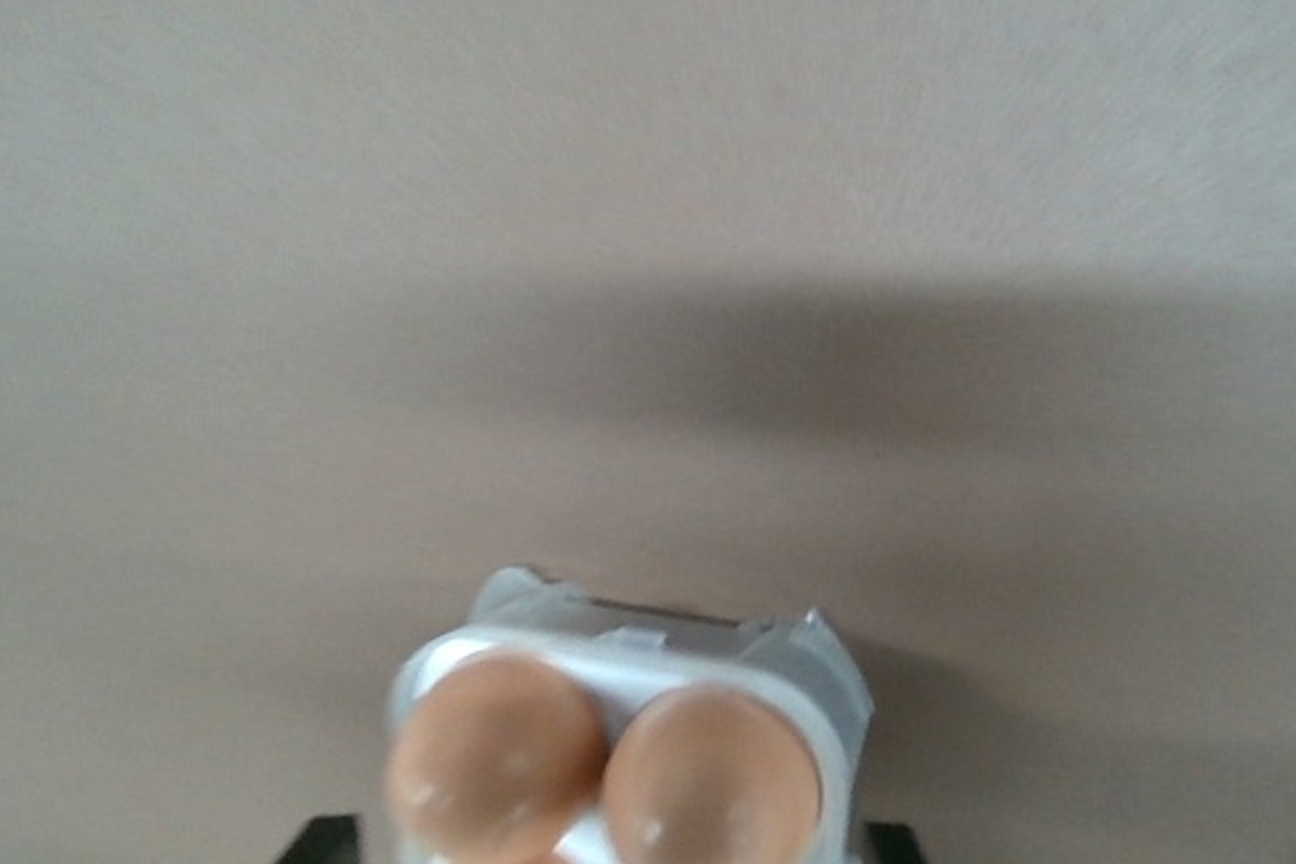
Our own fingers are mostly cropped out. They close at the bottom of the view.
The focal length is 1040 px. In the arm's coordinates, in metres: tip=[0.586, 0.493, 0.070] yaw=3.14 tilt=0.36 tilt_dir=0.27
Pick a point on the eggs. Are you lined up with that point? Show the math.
Eggs: at (708, 796)
Spot straight below the gripper: (664, 797)
Gap right in the picture ≈ 0.007 m
Gap up in the picture ≈ 0.000 m
Picture right, in the arm's axes = (cos(yaw), sin(yaw)) = (cos(3.14), sin(3.14)) = (-1.000, 0.002)
Picture up, in the arm's axes = (-sin(yaw), cos(yaw)) = (-0.002, -1.000)
Move = gap right × picture right + gap up × picture up = 0.007 × (-1.000, 0.002) + 0.000 × (-0.002, -1.000) = (-0.007, 0.000) m
Goal = tip + move = (0.586, 0.493) + (-0.007, 0.000) = (0.579, 0.493) m
Distance to move = √((-0.007)² + 0.000²) = 0.007 m
Lined up (within 0.02 m)? 0.007 < 0.02, so yes
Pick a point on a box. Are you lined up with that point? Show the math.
Box: at (836, 700)
Spot straight below the gripper: (664, 797)
Gap right in the picture ≈ 0.022 m
Gap up in the picture ≈ 0.005 m
Picture right, in the arm's axes = (cos(yaw), sin(yaw)) = (cos(3.14), sin(3.14)) = (-1.000, 0.002)
Picture up, in the arm's axes = (-sin(yaw), cos(yaw)) = (-0.002, -1.000)
Move = gap right × picture right + gap up × picture up = 0.022 × (-1.000, 0.002) + 0.005 × (-0.002, -1.000) = (-0.022, -0.005) m
Goal = tip + move = (0.586, 0.493) + (-0.022, -0.005) = (0.564, 0.488) m
Distance to move = √((-0.022)² + (-0.005)²) = 0.023 m
Lined up (within 0.02 m)? 0.023 ≥ 0.02, so no
